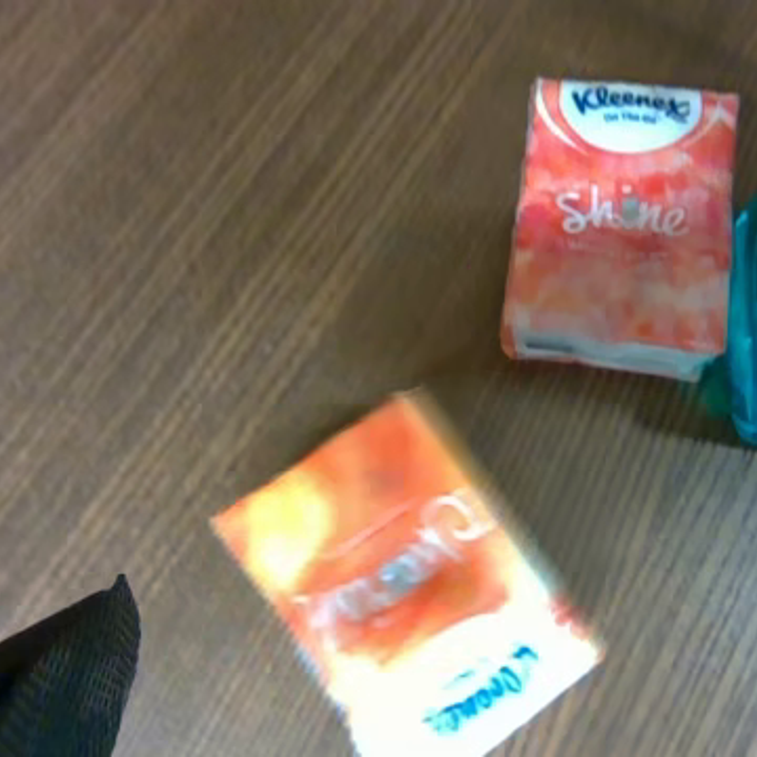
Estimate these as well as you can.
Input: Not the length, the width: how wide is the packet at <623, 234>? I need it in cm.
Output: ~5.1 cm.
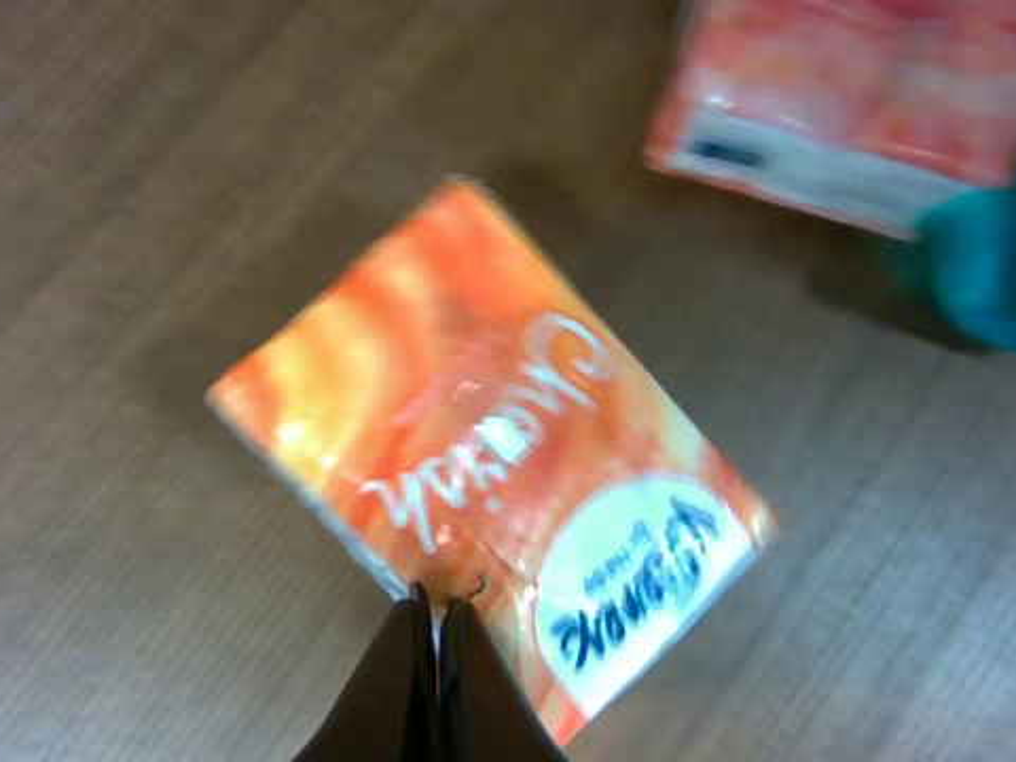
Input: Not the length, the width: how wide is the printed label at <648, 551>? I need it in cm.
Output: ~2.2 cm.
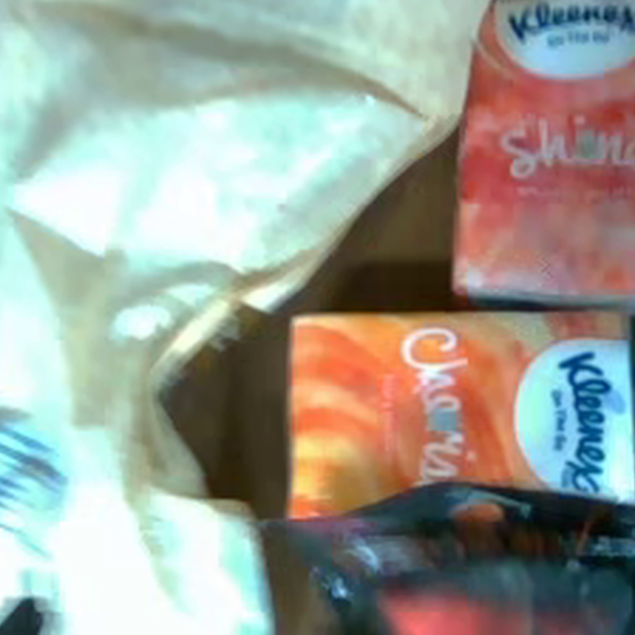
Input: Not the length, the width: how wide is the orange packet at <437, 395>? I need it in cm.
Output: ~3.7 cm.
